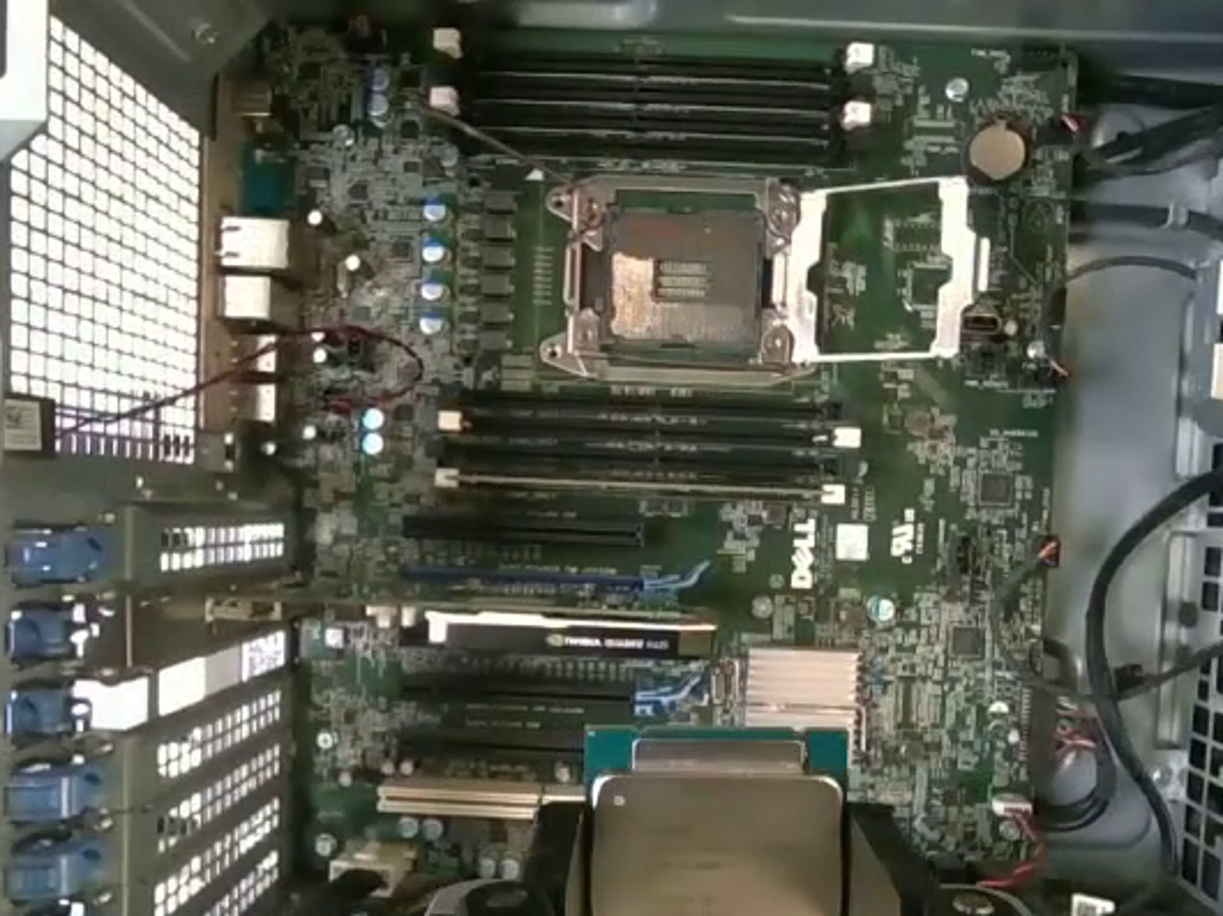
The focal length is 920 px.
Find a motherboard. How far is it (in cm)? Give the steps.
Pixel: (668, 425)
Opposite edges: (265, 444), (1051, 469)
Span in pixels = √((1051 − 265)² + (469 − 444)²) = 786 px
Actual span ≈ 29.7 cm
Distance = focal length × actual span ÷ span in pixels = 920 × 29.7 ÷ 786 = 34.8 cm
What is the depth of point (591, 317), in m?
0.34
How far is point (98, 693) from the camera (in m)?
0.24
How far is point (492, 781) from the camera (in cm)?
34.8
